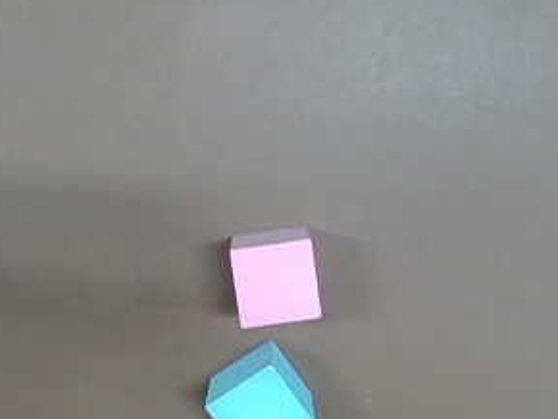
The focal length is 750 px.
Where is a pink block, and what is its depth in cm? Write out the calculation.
Position in the image: (272, 262)
Edge pixels: (235, 283), (314, 272)
Apparent size = √((314 − 235)² + (283 − 272)²) = 80 px
Physical size ≈ 5.7 cm
Distance from the camera = focal length × physical size ÷ apparent size = 750 × 5.7 ÷ 80 = 53.4 cm
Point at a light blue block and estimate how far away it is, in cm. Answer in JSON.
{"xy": [258, 402], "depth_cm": 55.8}
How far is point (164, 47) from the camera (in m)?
0.58
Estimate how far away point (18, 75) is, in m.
0.58
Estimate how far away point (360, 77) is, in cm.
57.9
